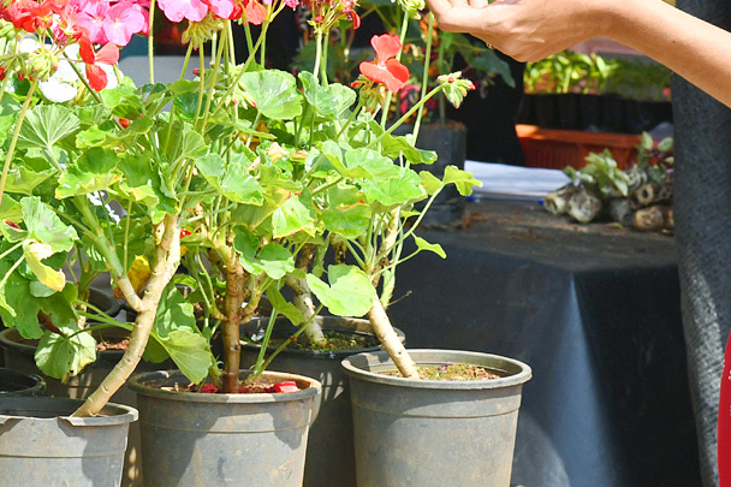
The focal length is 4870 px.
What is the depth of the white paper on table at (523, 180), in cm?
734.9
